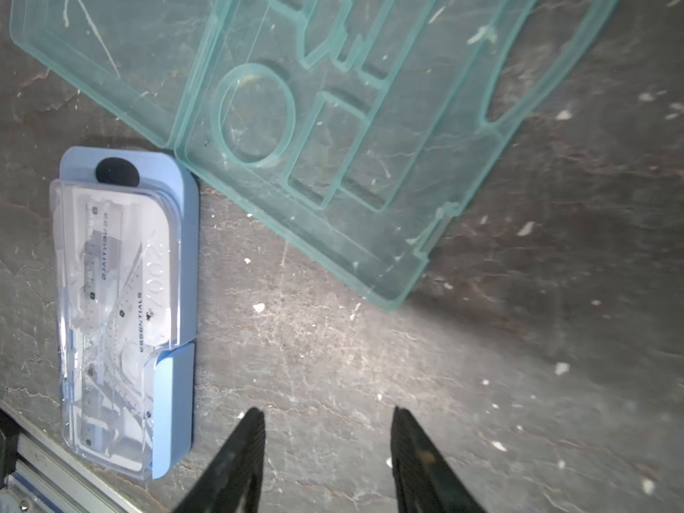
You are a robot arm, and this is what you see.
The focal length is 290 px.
What distance is the point at (312, 402) from the camera at? In cm, please. Digits only.
Answer:
17.3
Is the point at (365, 489) farther from the camera than the point at (548, 476), or is it the other way around?
Answer:
point at (365, 489)
Kindly provide the distance between the point at (365, 489) and the point at (312, 402). In cm, please. Digits only.
Answer:
5.7
How far is the point at (557, 189) from where the picture was taken? In cm, please. Digits only.
Answer:
12.8
Quick one: depth of the point at (375, 30)? In cm, please. Digits only.
Answer:
13.7
Can you measure the point at (375, 30) to the point at (557, 189)? In cm, please. Digits only.
Answer:
10.7
